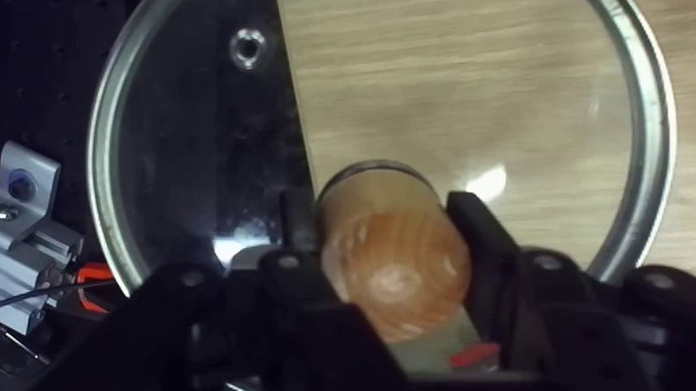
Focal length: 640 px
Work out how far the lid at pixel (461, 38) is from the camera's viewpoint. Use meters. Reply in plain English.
Looks like 0.264 m.
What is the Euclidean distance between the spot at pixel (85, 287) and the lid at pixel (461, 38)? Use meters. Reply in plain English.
~0.233 m
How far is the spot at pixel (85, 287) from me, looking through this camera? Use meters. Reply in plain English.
Depth: 0.340 m.
